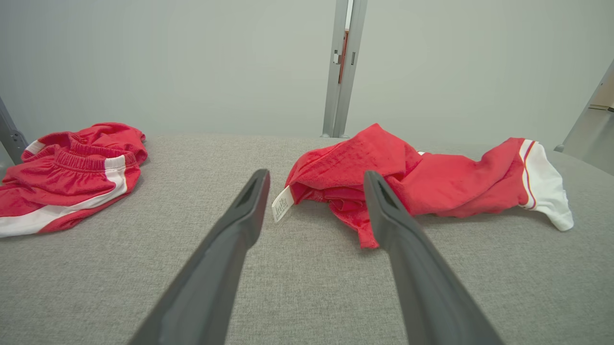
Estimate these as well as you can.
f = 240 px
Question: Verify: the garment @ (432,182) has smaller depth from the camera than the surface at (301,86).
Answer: yes

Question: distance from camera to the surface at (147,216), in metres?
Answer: approximately 0.250 m

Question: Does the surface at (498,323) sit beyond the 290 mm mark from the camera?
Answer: no

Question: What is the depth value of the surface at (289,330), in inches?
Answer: approximately 6.8 in

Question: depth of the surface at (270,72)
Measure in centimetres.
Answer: approximately 68.2 cm

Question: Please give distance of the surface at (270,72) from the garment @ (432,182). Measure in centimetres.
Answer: approximately 57.0 cm

